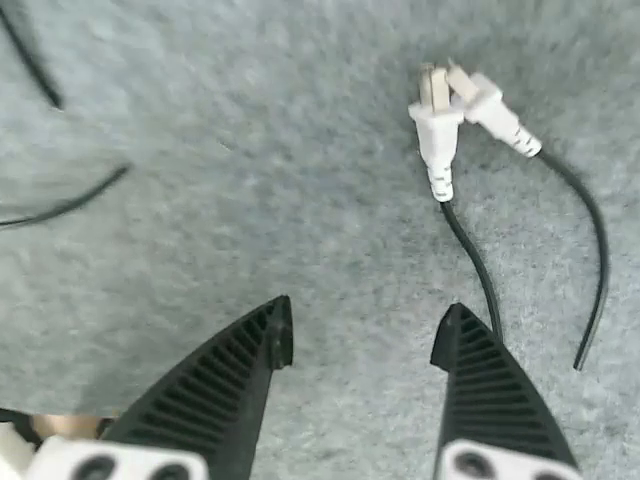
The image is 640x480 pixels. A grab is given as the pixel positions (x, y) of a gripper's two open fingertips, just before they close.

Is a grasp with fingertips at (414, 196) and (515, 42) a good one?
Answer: No

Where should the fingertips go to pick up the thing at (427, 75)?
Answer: [[387, 163], [530, 81]]

